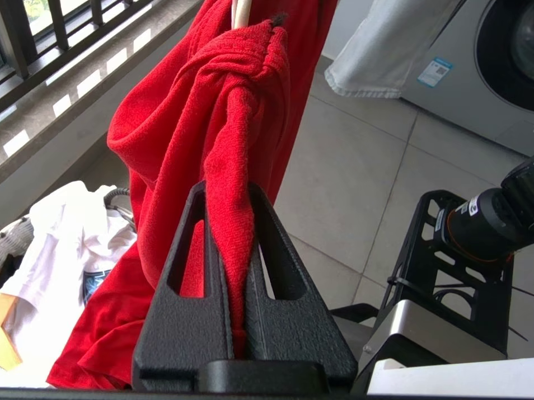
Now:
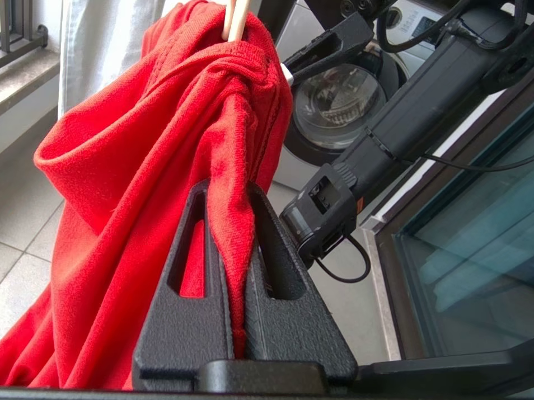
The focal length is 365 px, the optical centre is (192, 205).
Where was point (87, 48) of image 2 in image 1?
out of view
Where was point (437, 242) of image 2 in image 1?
out of view
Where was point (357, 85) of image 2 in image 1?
out of view
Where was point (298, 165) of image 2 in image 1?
[500, 109]
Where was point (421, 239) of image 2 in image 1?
out of view
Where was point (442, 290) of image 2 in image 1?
out of view
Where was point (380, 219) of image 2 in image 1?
out of view
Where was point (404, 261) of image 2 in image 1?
out of view
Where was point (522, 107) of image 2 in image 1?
out of view
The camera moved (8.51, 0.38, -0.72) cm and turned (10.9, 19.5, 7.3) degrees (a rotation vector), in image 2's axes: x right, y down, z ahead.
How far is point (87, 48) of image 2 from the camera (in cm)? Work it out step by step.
Match in image 1: out of view, so can't triangulate
Estimated depth: about 78.0 cm
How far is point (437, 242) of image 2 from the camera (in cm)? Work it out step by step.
Match in image 1: out of view, so can't triangulate
Estimated depth: about 143.2 cm
